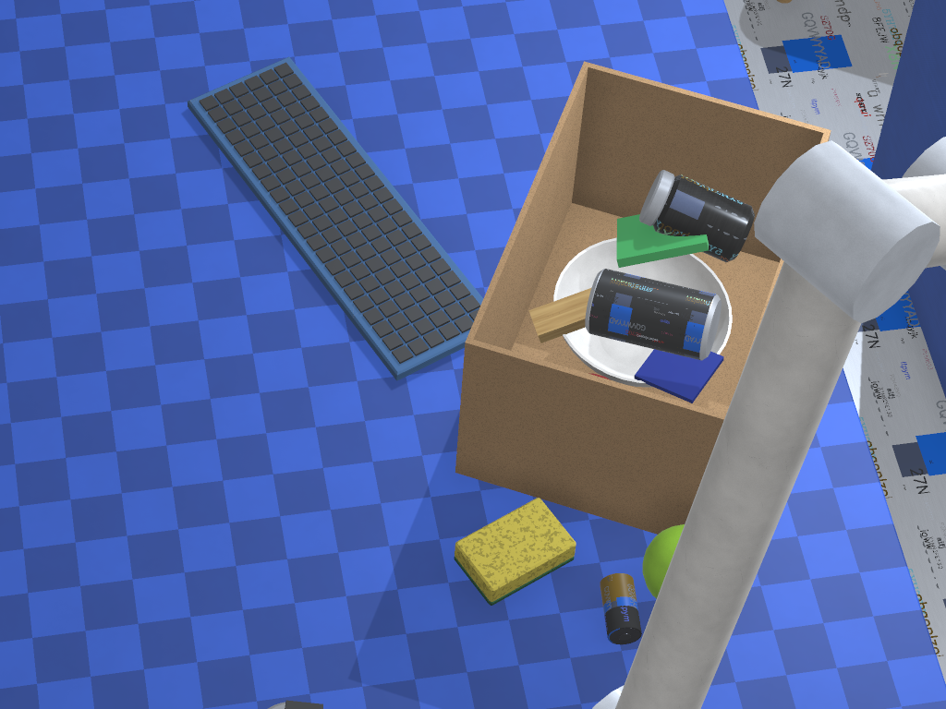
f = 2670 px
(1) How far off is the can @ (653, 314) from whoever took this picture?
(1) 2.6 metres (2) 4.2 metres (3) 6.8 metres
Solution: (1)
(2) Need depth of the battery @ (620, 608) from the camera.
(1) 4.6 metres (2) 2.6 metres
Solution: (2)
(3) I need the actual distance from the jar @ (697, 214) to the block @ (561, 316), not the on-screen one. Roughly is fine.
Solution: 0.2 metres
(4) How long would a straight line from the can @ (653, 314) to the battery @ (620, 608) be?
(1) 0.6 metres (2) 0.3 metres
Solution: (2)
